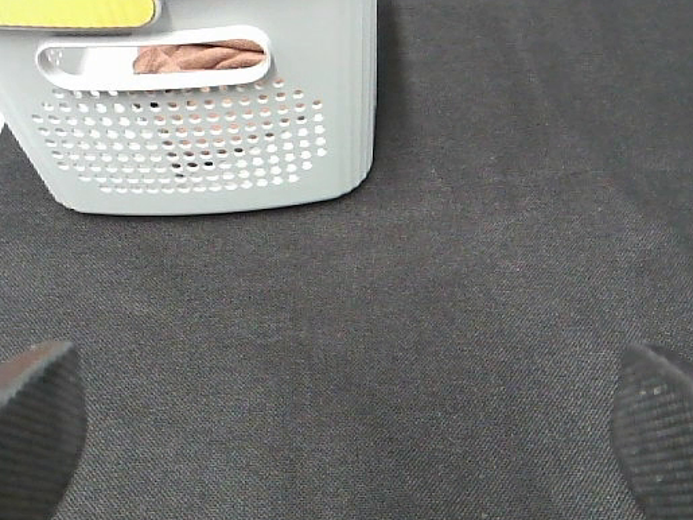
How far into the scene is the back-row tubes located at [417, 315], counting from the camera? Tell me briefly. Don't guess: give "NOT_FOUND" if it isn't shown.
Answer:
NOT_FOUND
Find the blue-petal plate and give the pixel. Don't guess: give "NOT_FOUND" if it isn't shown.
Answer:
NOT_FOUND
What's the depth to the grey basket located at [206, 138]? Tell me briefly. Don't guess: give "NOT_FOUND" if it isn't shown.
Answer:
Its depth is about 38.4 cm.
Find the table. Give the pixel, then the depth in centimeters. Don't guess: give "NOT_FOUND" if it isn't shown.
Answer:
[489, 310], 39.4 cm
